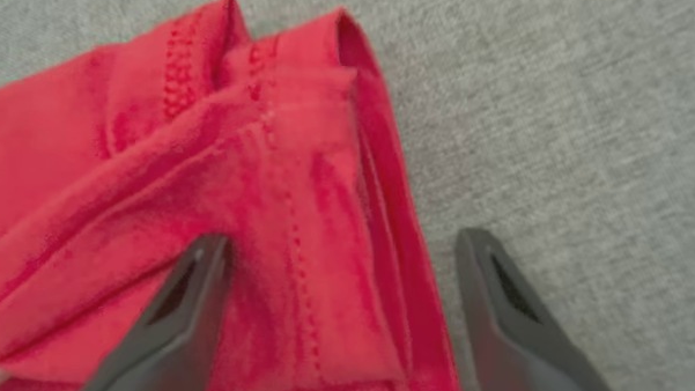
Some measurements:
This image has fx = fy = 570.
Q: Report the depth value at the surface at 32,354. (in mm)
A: Approx. 109 millimeters.
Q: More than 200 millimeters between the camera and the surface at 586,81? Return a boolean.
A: False
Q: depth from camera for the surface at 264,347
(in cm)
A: Approx. 9.7 centimeters.
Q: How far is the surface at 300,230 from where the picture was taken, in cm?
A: Approx. 9.7 centimeters.
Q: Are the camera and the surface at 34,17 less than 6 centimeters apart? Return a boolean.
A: False
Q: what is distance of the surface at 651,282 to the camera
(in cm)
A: Approx. 8.8 centimeters.
